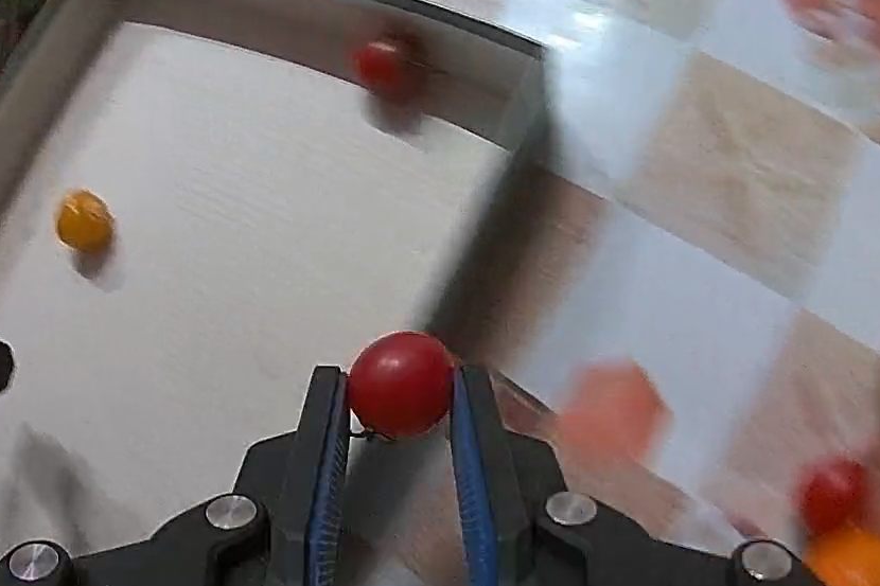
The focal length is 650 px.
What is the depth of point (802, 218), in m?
0.174
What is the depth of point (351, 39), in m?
0.231
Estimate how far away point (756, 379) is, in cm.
16.5
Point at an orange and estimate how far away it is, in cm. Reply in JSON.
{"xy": [862, 568], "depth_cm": 11.6}
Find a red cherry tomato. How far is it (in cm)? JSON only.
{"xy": [402, 377], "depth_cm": 11.6}
